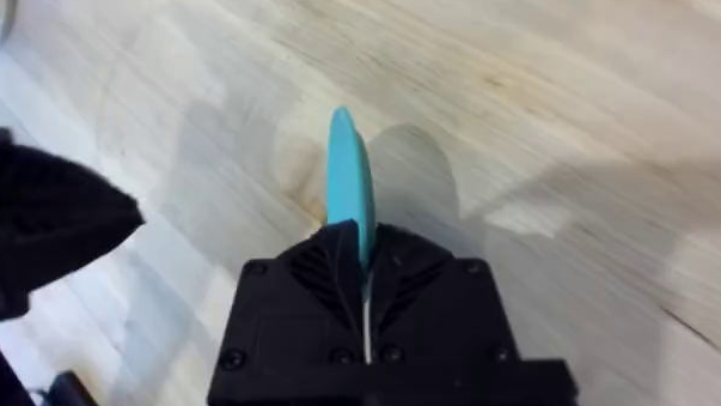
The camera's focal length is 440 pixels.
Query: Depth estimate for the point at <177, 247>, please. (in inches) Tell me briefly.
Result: The depth is 15 inches.
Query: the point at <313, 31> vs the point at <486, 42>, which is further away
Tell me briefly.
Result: The point at <313, 31> is more distant.
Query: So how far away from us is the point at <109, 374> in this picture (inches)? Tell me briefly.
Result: The point at <109, 374> sits about 16 inches away.
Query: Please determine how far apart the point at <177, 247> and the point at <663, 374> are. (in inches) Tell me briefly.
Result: That's roughly 14 inches.
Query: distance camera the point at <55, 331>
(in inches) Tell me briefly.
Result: I'd estimate 18 inches.
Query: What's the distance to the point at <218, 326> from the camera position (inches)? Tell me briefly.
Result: About 14 inches from the camera.
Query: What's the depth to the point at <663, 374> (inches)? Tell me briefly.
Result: The depth is 9 inches.
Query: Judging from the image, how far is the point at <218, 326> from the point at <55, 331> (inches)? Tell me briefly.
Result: That's roughly 9 inches.
